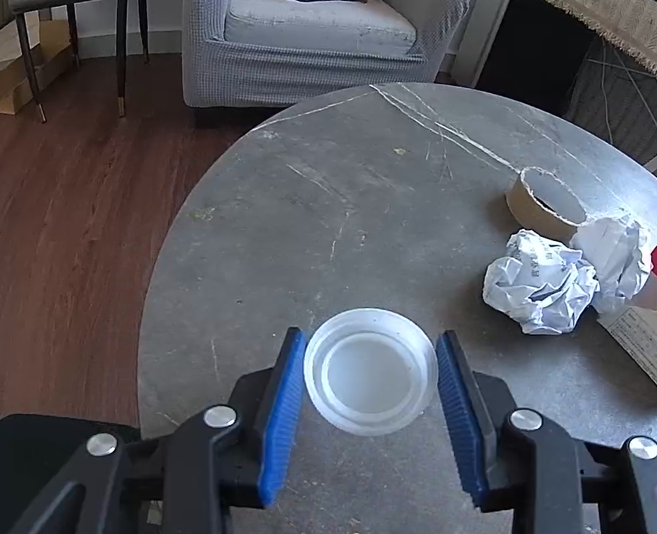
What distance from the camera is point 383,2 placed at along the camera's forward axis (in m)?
0.980

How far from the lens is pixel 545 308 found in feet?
0.513

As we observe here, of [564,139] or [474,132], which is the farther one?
[564,139]

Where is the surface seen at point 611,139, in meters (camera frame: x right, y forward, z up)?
(1.059, 1.224, 0.468)

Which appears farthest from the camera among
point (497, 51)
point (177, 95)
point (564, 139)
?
point (497, 51)

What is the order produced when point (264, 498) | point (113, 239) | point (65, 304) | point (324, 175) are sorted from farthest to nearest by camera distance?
point (113, 239), point (65, 304), point (324, 175), point (264, 498)

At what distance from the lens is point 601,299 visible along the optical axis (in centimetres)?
16.6

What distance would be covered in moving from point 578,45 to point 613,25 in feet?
1.868

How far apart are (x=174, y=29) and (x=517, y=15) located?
4.116ft

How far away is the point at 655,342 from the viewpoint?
16.0 centimetres

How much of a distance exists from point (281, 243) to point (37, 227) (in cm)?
88.4

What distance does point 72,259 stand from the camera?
0.746 meters

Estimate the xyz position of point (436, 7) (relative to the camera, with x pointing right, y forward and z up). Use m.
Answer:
(0.249, 0.825, 0.627)

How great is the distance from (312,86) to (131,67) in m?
0.794

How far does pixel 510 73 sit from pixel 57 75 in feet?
5.616

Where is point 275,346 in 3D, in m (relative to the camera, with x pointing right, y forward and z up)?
(-0.021, 0.158, -0.031)

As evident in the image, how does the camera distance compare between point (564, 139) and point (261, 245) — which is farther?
point (564, 139)

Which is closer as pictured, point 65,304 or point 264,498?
point 264,498

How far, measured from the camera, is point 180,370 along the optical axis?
0.145m

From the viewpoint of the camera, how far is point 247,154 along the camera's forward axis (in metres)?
0.227

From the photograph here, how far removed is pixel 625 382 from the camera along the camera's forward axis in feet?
0.542

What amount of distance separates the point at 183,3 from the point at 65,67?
82.0 centimetres

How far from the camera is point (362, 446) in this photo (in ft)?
0.452
